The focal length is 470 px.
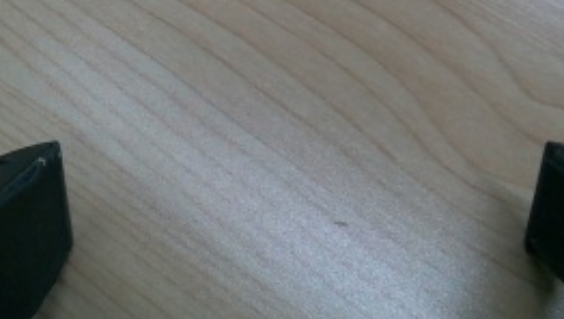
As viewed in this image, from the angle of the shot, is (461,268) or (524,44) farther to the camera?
(524,44)

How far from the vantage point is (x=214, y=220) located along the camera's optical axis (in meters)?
0.10

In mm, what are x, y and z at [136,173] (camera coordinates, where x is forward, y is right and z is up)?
(104, -33, -3)

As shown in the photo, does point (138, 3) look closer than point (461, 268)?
No

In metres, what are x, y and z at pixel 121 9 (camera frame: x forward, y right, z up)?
(0.121, -0.043, 0.040)

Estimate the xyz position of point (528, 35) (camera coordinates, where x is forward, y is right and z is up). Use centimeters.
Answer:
(12.3, 6.4, 3.2)

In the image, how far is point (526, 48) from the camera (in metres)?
0.12

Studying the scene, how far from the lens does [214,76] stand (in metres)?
0.11

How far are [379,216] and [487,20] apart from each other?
63mm

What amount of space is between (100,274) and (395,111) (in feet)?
0.25

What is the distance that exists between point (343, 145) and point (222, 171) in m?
0.03

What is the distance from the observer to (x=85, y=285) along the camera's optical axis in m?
0.09

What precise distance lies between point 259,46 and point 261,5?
0.044 ft

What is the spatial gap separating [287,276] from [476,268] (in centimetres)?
3.9

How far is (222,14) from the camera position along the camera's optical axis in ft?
0.40

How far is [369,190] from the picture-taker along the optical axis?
0.345 feet

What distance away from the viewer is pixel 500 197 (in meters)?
0.11

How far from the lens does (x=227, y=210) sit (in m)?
0.10

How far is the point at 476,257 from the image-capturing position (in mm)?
101

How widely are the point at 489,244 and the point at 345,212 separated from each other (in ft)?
0.10
